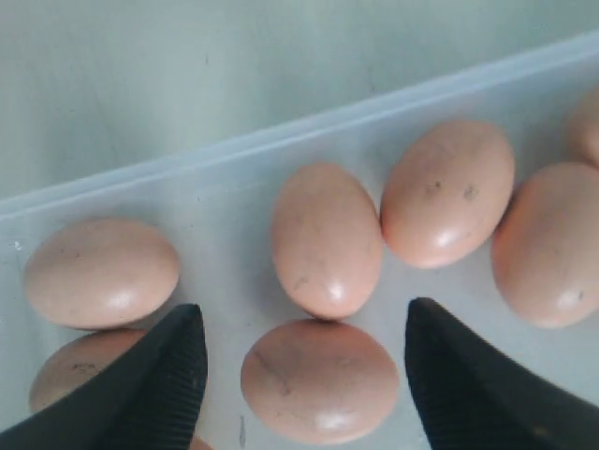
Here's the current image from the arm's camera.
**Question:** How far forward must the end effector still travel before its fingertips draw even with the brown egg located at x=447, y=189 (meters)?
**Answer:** 0.051

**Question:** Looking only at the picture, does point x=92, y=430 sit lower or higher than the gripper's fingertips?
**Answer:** lower

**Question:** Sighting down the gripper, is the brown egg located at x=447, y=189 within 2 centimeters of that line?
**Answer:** nope

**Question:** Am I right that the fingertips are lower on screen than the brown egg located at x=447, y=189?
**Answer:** yep

